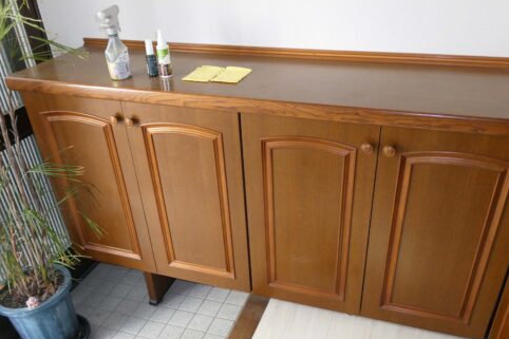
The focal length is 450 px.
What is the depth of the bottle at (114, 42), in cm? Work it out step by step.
Opposite edges: (106, 7), (122, 80)
Physical size ≈ 25.9 cm
Size in pixels = √((122 - 106)² + (80 - 7)²) = 75 px
Depth = focal length × physical size / size in pixels = 450 × 25.9 / 75 = 155.4 cm
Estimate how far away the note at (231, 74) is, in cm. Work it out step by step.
Opposite edges: (211, 81), (251, 70)
Physical size ≈ 14.8 cm
Size in pixels = √((251 - 211)² + (81 - 70)²) = 41 px
Depth = focal length × physical size / size in pixels = 450 × 14.8 / 41 = 162.4 cm
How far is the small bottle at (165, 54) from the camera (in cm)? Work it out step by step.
Opposite edges: (159, 30), (166, 78)
Physical size ≈ 17.0 cm
Size in pixels = √((166 - 159)² + (78 - 30)²) = 49 px
Depth = focal length × physical size / size in pixels = 450 × 17.0 / 49 = 156.1 cm
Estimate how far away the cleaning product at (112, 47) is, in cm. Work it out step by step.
Opposite edges: (107, 7), (122, 80)
Physical size ≈ 25.9 cm
Size in pixels = √((122 - 107)² + (80 - 7)²) = 75 px
Depth = focal length × physical size / size in pixels = 450 × 25.9 / 75 = 155.4 cm
